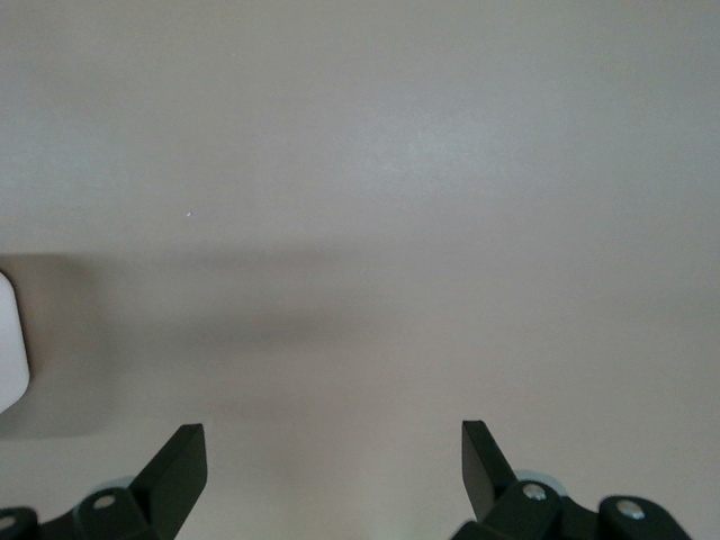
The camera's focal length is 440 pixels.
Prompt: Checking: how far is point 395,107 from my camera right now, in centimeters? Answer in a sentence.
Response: The distance between the lens and point 395,107 is 53.1 cm.

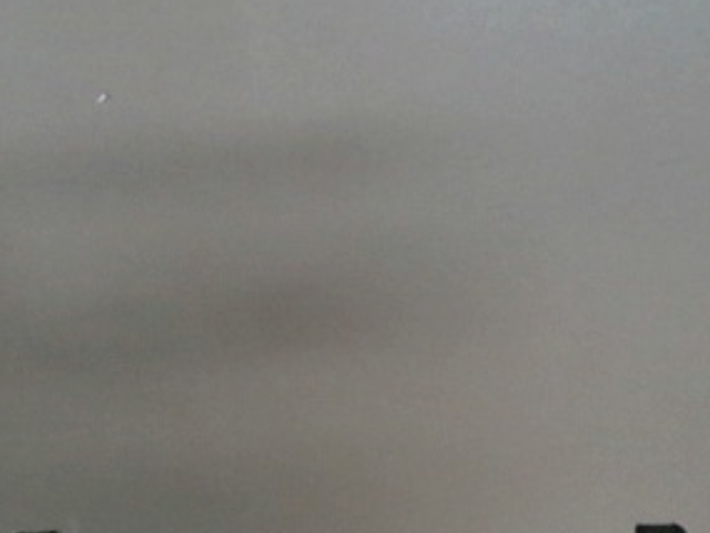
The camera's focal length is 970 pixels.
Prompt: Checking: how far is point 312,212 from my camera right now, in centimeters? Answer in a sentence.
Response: The distance between the lens and point 312,212 is 57.8 cm.

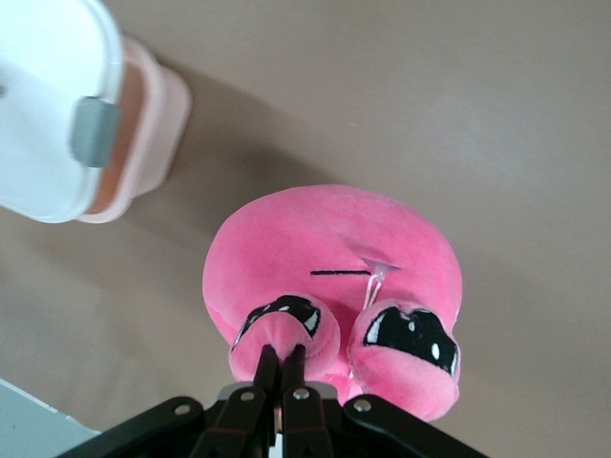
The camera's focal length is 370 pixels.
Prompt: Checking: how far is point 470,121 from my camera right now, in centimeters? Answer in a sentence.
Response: The distance between the lens and point 470,121 is 50.6 cm.

